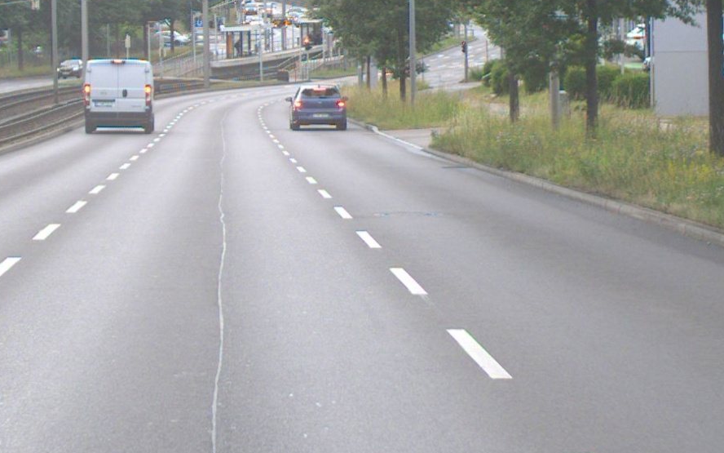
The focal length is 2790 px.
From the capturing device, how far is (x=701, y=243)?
27.0 metres

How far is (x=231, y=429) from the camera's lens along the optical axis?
12.5 meters

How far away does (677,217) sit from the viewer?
1219 inches

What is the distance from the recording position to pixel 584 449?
470 inches

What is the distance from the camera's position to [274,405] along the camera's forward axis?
13.5 meters
